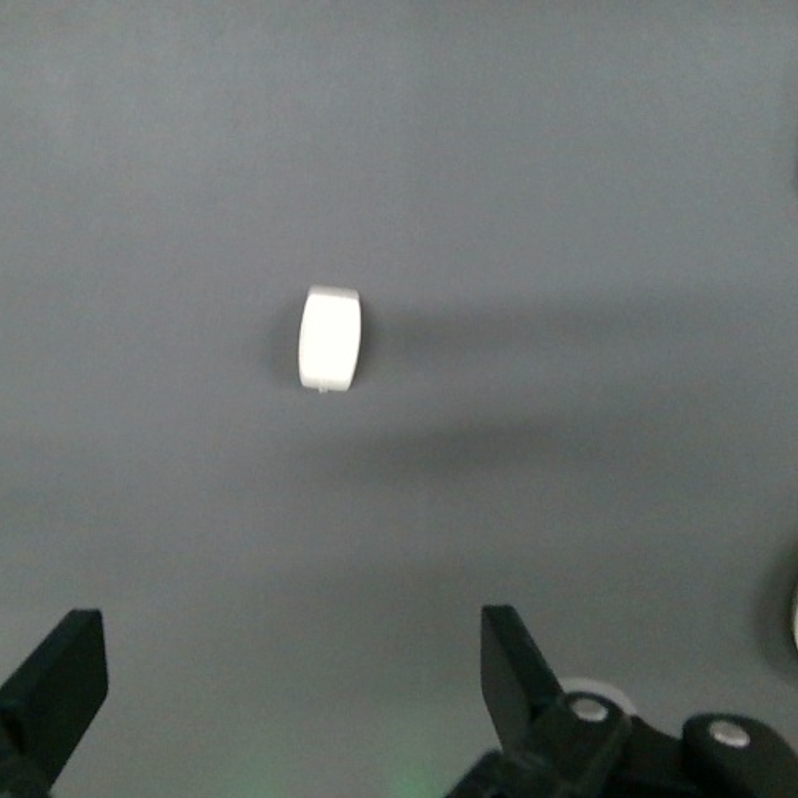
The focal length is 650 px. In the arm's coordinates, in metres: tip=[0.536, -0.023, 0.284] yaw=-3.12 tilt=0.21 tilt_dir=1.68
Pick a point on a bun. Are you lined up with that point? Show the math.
Bun: at (330, 341)
Going straight down, the gripper lands at: (311, 378)
Gap right in the image ≈ 0.014 m
Gap up in the image ≈ 0.026 m
Image right, in the arm's axes = (cos(yaw), sin(yaw)) = (cos(-3.12), sin(-3.12)) = (-1.000, -0.022)
Image up, in the arm's axes = (-sin(yaw), cos(yaw)) = (0.022, -1.000)
Move = gap right · image right + gap up · image up = 0.014 · (-1.000, -0.022) + 0.026 · (0.022, -1.000) = (-0.013, -0.026) m
Goal = tip + move = (0.536, -0.023) + (-0.013, -0.026) = (0.523, -0.049) m
Length of the move = √((-0.013)² + (-0.026)²) = 0.029 m
Lined up (within 0.02 m)? 0.029 ≥ 0.02, so no
